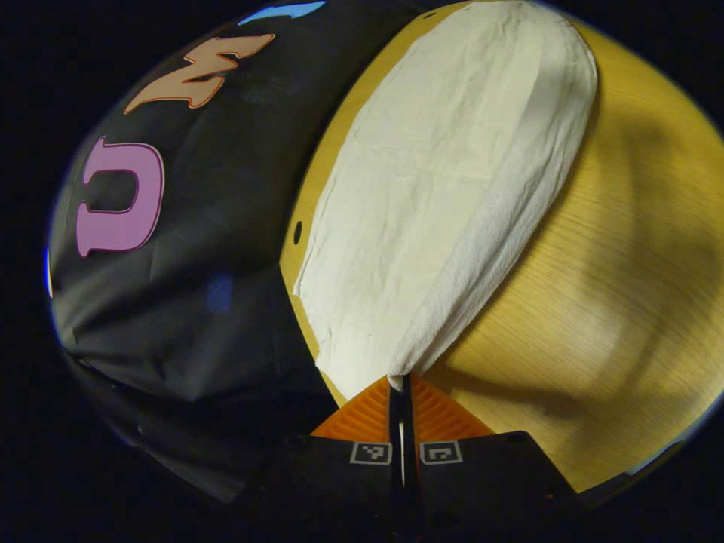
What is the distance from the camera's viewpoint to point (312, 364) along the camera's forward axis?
0.693 metres

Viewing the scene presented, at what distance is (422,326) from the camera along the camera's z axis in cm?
12.1

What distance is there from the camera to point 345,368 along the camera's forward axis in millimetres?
249

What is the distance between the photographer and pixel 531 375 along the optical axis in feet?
0.284

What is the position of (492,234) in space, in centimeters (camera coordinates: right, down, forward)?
(5.8, -2.0, 9.6)

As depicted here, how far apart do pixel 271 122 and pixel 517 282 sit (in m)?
0.599

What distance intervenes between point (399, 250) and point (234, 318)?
560mm

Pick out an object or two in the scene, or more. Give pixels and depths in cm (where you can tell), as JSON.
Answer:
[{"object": "black wall cloth", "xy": [223, 249], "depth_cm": 53.2}, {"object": "white trousers", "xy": [442, 188], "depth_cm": 15.7}, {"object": "wooden table", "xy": [637, 302]}]

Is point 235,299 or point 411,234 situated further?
point 235,299

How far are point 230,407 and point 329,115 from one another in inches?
36.39

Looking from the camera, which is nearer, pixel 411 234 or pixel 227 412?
pixel 411 234

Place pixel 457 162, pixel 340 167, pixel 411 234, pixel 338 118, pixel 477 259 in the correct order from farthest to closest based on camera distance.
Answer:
pixel 338 118 → pixel 340 167 → pixel 411 234 → pixel 457 162 → pixel 477 259

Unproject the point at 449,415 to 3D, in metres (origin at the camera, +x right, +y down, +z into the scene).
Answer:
(0.034, 0.070, 0.081)

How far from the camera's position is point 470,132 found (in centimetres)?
13.5

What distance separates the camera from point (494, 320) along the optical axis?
112mm

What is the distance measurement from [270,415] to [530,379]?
0.698m

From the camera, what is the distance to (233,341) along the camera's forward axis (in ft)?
1.857

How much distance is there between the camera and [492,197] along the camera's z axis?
0.311ft
